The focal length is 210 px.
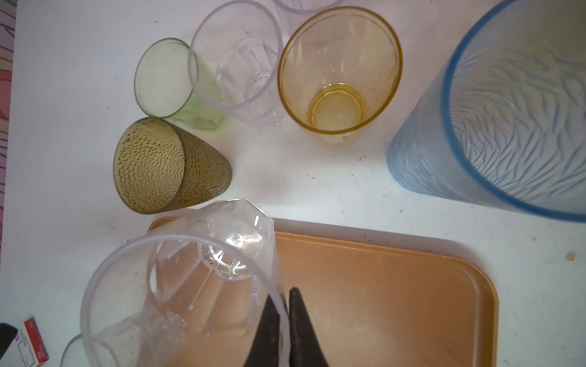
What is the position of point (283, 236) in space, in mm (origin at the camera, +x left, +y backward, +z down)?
(-3, -233, 57)

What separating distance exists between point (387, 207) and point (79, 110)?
18.79 inches

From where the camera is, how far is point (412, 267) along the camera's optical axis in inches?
7.82

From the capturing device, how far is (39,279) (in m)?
0.35

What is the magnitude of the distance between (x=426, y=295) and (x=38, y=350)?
0.57m

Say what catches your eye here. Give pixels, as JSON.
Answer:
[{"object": "clear faceted glass", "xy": [187, 302]}]

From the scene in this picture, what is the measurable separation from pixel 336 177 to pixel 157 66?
8.50 inches

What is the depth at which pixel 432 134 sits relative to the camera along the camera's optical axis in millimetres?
92

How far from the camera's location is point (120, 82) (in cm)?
31.5

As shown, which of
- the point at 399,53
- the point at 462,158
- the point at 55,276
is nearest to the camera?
the point at 462,158

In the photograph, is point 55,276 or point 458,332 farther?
point 55,276

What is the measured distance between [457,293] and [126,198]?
1.012 ft

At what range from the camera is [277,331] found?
0.226 feet

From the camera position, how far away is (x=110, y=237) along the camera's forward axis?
0.31 metres

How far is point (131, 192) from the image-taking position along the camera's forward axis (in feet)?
0.60

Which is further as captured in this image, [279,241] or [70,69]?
[70,69]

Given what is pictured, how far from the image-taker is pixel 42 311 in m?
0.34

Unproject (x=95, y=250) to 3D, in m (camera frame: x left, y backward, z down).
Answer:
(0.284, -0.315, 0.097)
